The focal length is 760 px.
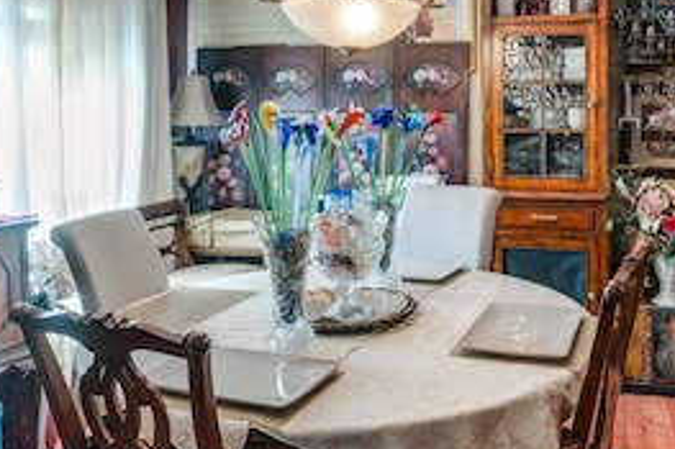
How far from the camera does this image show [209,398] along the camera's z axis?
4.53 feet

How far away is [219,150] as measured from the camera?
4721mm

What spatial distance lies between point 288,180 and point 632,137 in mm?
2728

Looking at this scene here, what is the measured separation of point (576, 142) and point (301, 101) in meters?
1.63

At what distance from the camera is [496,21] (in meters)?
3.72

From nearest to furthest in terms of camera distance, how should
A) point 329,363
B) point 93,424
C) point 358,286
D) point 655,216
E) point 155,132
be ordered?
point 93,424 < point 329,363 < point 358,286 < point 655,216 < point 155,132

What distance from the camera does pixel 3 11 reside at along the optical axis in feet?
10.5

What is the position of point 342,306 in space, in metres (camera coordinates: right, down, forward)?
(0.01, 0.22, 2.18)

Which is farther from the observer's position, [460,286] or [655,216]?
[655,216]

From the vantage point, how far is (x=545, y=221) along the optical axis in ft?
12.3

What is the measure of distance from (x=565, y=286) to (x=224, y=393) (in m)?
2.52

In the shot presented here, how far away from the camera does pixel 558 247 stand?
147 inches

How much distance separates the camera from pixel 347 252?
2031 mm

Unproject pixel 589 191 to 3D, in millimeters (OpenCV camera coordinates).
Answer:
(1204, -169, 3669)

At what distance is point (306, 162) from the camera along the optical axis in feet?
6.27

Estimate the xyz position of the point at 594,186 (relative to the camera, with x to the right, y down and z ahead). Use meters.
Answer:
(1.23, -0.19, 3.66)

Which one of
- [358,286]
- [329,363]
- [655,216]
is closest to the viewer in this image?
[329,363]

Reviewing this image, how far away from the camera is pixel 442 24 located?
4.27 m

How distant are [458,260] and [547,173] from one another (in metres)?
1.00

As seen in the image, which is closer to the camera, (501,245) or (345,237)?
(345,237)

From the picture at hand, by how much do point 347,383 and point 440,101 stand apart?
2.85 meters

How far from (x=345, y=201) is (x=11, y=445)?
1.82 metres

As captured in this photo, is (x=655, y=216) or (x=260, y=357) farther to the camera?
(x=655, y=216)
